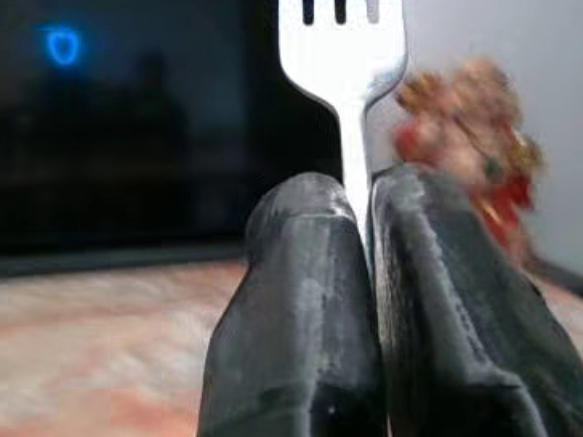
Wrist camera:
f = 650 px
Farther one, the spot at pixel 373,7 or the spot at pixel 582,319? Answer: The spot at pixel 582,319, I'd say.
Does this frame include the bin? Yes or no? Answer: no
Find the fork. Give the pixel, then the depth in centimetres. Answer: 343,60, 12cm
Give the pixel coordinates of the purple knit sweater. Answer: I can't answer that: there isn't a purple knit sweater in the photo.
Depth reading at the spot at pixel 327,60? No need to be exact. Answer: It's about 12cm away.
